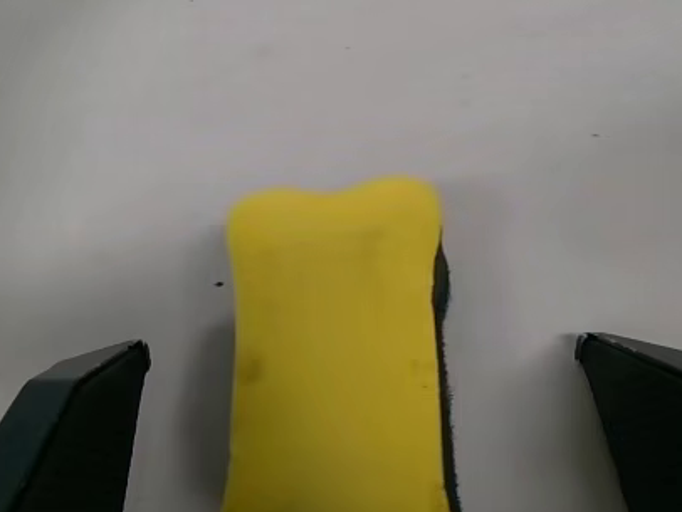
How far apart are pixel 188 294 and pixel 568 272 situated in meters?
0.068

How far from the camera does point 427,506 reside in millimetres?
84

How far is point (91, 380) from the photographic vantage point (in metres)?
0.077

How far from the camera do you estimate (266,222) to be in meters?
0.109

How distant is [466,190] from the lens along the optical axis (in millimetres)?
127

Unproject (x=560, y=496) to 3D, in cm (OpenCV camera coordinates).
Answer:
(3.2, 3.5, 9.7)

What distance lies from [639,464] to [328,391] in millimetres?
41

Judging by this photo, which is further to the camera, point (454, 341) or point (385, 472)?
point (454, 341)

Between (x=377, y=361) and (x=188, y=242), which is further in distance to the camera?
(x=188, y=242)

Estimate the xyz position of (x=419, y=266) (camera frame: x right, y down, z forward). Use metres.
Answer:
(0.012, 0.002, 0.102)

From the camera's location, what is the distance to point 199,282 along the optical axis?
12.3 cm

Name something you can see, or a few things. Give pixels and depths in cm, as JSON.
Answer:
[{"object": "eraser", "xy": [335, 408], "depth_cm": 9.1}]

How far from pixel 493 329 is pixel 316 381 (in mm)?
35

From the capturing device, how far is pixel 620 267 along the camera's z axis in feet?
0.384

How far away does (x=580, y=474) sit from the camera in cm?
9.8

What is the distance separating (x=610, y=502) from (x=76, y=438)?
7.4cm

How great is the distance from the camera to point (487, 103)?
0.454 ft
